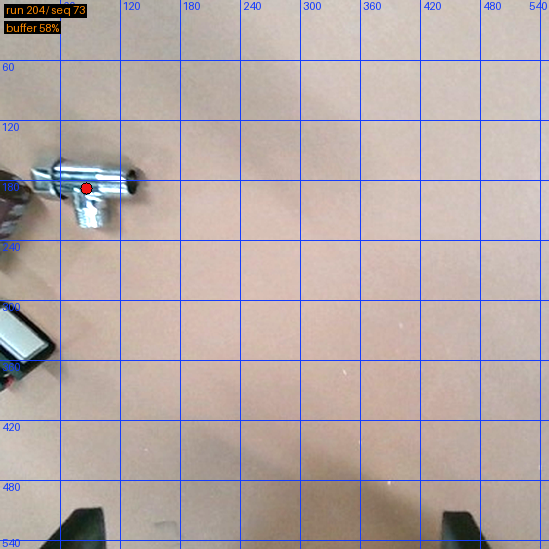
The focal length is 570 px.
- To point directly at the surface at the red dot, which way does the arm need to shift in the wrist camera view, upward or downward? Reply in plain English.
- To point straight at the surface at the red dot, the robot's hand shifts in its camera picture up.
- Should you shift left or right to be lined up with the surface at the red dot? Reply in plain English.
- Horizontally, the surface at the red dot is offset from the gripper to the left.
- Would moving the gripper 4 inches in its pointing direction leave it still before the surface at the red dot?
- Yes.
